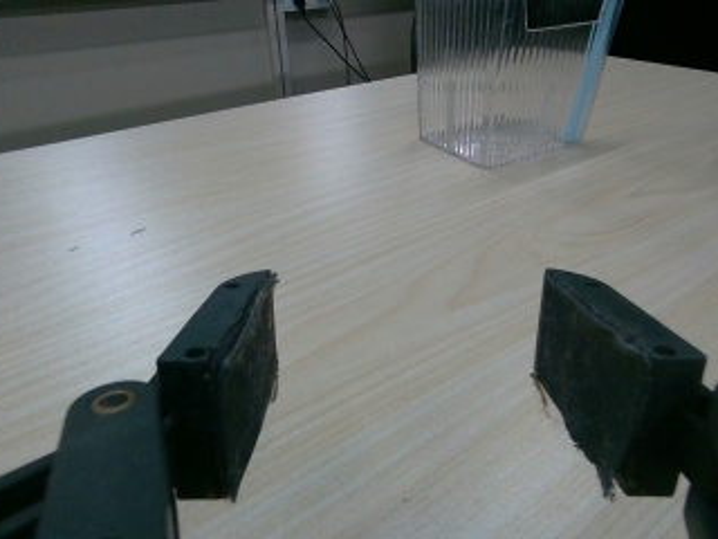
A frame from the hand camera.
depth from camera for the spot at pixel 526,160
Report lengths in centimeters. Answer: 33.2
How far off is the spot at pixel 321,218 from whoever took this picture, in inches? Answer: 10.7
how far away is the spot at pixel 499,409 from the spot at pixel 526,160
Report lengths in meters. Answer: 0.222
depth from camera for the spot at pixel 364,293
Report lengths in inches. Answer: 8.4
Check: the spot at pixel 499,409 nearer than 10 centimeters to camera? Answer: no
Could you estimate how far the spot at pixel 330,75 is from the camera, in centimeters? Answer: 165.4
